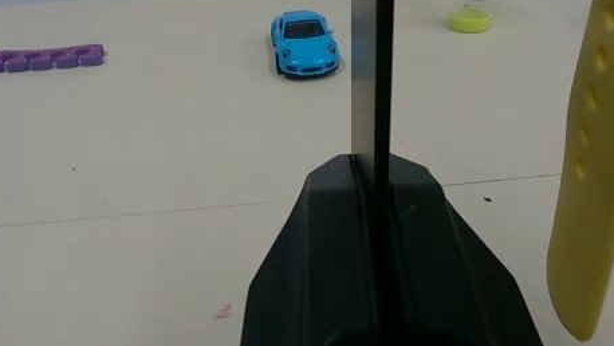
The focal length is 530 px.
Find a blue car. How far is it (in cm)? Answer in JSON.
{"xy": [302, 38], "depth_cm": 38.6}
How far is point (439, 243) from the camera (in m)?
0.07
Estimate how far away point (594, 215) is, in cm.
8.4
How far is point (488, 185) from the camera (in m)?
0.26
